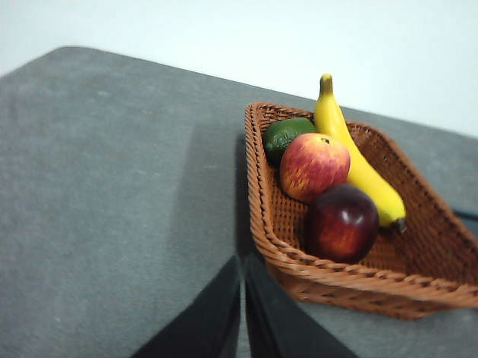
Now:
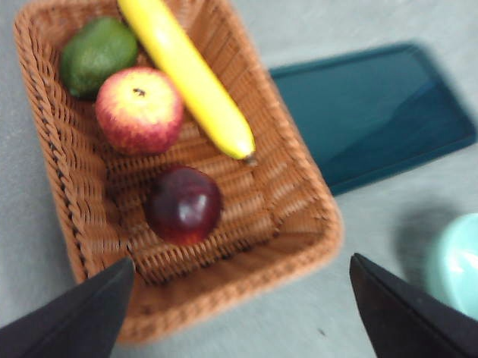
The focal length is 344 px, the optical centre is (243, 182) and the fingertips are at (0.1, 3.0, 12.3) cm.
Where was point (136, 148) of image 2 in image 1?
[307, 179]
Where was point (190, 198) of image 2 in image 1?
[351, 210]
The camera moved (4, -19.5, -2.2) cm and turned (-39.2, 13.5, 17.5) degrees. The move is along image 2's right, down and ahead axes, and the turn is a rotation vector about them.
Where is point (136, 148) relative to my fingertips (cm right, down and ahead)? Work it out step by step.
Same point in image 1: (307, 179)
Lens distortion: small
With the camera's turn undone = (307, 179) rotated by (39.2, -13.5, -17.5) degrees = (180, -111)
Parallax in y = -111 - 148 = -259 px
Pixels from centre = -111 - 182 = -293 px
Depth = (focal length * move down - pixels from centre * move ahead) / parallax = (344 * (-19.5) - (-293) * (-2.2)) / (-259) = (-6708 - 644.6) / (-259) = -7352.6 / (-259) = 28.4 cm
Right of the camera = (x - centre x) * depth / focal length = (136 - 243) * 28.4 / 344 = -8.8 cm
Down from the camera = (y - centre y) * depth / focal length = (148 - 182) * 28.4 / 344 = -2.8 cm
Offset = (right, down, depth) - fingertips = (-8.8, -2.8, 28.4) - (0.1, 3.0, 12.3) = (-8.9, -5.8, 16.1) cm
Would closing now pinch that exact spot? no
